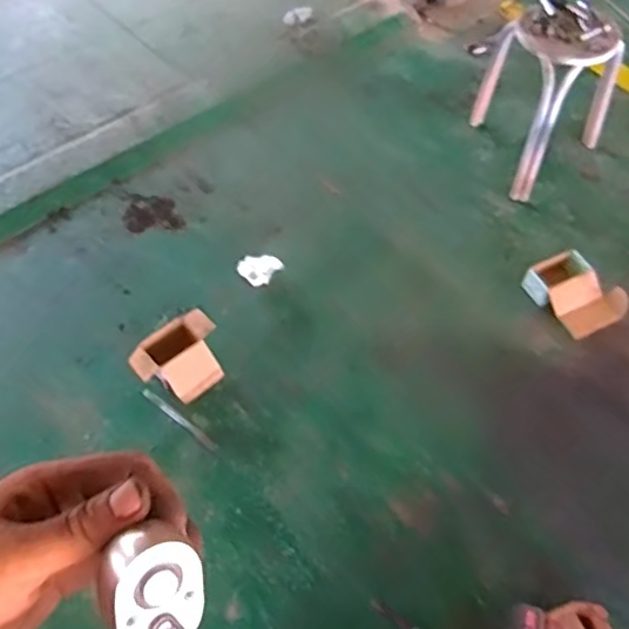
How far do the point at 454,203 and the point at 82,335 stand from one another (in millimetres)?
1161

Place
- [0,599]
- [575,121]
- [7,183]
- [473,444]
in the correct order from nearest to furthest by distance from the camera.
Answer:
1. [0,599]
2. [473,444]
3. [7,183]
4. [575,121]

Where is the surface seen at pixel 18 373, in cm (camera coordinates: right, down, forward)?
(-75.6, 15.2, 168.2)

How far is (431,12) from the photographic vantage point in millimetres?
2550

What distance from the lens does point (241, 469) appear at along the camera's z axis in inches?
60.85

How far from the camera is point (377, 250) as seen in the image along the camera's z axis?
1977mm

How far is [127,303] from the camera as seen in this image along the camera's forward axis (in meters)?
1.786

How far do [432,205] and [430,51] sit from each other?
706 mm

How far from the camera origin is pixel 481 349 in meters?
1.708

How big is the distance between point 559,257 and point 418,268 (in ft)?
1.249

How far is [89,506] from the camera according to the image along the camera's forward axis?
11.01 inches

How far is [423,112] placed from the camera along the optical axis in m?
2.303

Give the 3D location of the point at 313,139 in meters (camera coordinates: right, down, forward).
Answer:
(-0.003, -0.581, 2.233)

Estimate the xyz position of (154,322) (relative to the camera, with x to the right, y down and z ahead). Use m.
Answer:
(-0.423, 0.021, 1.750)

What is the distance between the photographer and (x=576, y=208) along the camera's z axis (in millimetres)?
2003

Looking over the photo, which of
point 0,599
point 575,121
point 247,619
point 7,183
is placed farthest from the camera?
point 575,121

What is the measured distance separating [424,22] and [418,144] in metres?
0.600

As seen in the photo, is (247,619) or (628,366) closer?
(247,619)

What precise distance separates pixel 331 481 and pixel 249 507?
0.197 meters

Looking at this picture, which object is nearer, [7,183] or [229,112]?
[7,183]

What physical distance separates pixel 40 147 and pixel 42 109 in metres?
0.171

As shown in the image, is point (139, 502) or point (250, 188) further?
point (250, 188)

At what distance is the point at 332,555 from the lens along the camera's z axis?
1.441 metres
